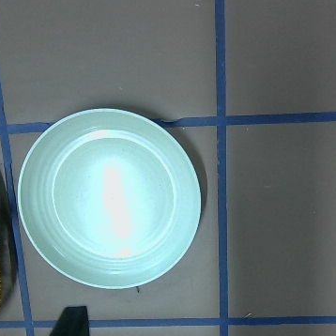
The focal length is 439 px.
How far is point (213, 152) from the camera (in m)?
0.474
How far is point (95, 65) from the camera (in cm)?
45.6
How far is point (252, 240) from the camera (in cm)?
49.7
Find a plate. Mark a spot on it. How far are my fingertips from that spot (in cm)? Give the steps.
Where the fingertips would meet: at (220, 313), depth ≈ 15.9 cm
Plate: at (110, 198), depth ≈ 48.5 cm
Forward = object depth - fingertip depth = 48.5 - 15.9 = 32.6 cm
Right of the fingertips ≈ -9.8 cm
Down from the fingertips ≈ -4.8 cm
Straight-line distance = sqrt(forward^2 + right^2 + down^2) = sqrt(32.6^2 + (-9.8)^2 + (-4.8)^2) = 34.4 cm
